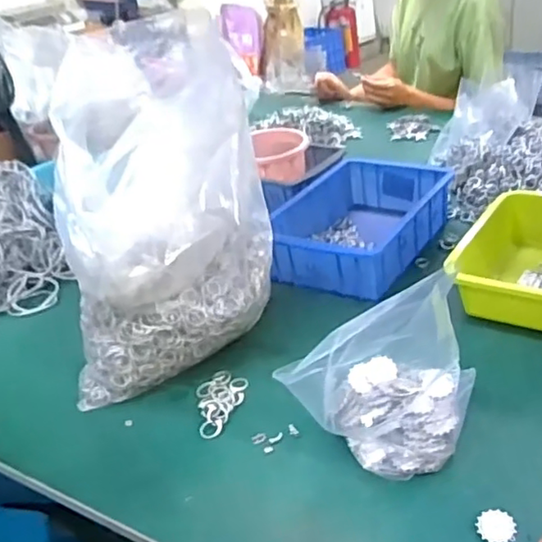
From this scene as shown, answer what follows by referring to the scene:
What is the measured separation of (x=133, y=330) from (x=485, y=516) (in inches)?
16.80

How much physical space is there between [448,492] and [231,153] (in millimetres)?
429

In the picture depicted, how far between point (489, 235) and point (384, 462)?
421mm

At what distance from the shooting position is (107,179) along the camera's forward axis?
67.7 cm

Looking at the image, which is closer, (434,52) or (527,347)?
(527,347)

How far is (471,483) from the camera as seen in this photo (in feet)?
1.640

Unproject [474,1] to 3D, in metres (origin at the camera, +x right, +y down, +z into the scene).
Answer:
(0.459, -0.575, 1.337)

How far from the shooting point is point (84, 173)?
67.1 cm

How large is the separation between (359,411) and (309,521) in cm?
11.7

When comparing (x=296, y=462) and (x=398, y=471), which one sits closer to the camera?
(x=398, y=471)

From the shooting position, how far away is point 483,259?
2.646ft

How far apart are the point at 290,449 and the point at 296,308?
0.261 meters

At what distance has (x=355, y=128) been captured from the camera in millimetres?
1367

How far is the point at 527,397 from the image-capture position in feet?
1.918

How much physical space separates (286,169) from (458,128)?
1.044 ft

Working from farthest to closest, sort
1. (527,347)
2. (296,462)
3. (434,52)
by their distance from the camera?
(434,52) > (527,347) > (296,462)

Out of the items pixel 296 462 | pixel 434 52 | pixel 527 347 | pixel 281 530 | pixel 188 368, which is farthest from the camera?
pixel 434 52

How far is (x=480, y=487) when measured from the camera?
1.622 ft

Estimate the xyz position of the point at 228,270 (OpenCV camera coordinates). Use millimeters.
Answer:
(-40, 6, 711)

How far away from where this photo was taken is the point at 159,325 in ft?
2.228

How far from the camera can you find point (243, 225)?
2.399 feet

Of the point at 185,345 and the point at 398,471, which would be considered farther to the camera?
the point at 185,345

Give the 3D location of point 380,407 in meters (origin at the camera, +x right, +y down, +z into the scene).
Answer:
(0.110, 0.136, 0.556)
